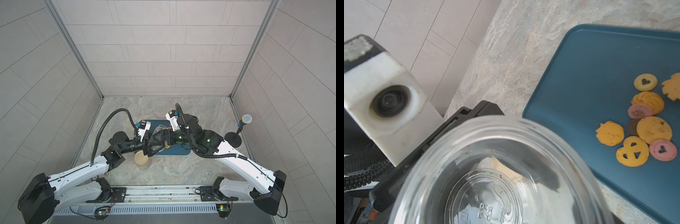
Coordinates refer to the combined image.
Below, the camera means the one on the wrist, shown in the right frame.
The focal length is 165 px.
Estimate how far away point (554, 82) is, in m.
0.415
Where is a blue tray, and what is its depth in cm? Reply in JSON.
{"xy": [587, 62], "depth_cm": 37.5}
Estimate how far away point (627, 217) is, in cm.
27.0
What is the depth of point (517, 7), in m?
0.594
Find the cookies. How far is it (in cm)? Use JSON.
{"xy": [655, 130], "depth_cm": 26.6}
